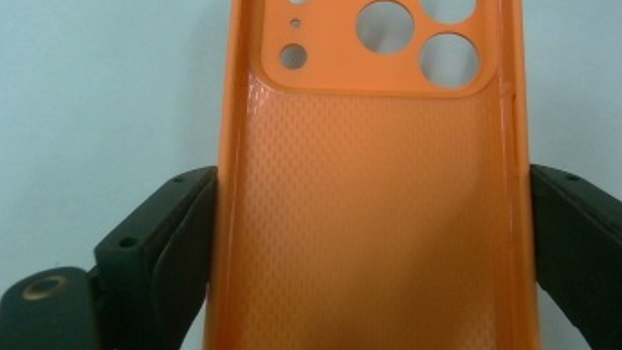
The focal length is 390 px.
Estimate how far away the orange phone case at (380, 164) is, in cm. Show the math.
Physical size ~ 6.8 cm
Edges: (220, 164), (527, 164)
Size in the image = 527 - 220 = 307 px
Distance = focal length * physical size / size in the image = 390 * 6.8 / 307 = 8.6 cm
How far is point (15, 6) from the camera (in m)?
0.15
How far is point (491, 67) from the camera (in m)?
0.10
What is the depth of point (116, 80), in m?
0.14
